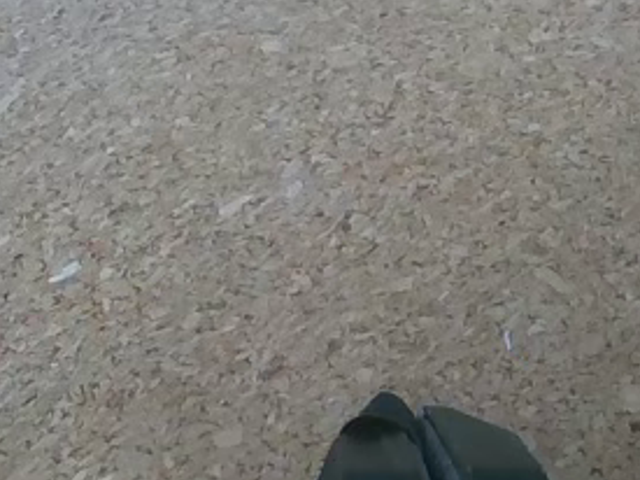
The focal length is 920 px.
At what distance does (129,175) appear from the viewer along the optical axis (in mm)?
142

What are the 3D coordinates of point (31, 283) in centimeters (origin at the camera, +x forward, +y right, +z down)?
(13.0, -4.1, 0.6)

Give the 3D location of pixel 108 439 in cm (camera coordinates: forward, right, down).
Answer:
(11.1, -2.6, 2.4)

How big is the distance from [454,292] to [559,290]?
0.013 metres

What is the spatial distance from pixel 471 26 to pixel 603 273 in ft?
0.182

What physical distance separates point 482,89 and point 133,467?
0.257ft

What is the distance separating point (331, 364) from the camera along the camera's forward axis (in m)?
0.114

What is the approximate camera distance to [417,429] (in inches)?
3.67

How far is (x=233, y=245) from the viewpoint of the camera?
0.130 metres

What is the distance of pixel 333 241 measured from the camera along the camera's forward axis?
12.8 cm

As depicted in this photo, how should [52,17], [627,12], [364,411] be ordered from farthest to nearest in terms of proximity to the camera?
[52,17] > [627,12] > [364,411]

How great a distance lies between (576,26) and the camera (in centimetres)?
15.2

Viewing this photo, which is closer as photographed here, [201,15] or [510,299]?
[510,299]

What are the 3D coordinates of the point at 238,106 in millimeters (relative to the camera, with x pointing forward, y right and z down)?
(150, -13, -21)

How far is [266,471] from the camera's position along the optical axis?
0.345 feet

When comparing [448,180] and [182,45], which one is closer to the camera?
[448,180]

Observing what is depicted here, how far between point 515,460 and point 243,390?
40mm

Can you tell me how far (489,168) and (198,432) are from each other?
0.056 metres

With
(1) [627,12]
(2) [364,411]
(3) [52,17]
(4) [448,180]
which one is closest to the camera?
(2) [364,411]

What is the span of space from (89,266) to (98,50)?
0.050 m

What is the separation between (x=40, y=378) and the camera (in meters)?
0.118

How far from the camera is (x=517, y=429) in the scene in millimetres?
105

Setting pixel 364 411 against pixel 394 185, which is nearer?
pixel 364 411
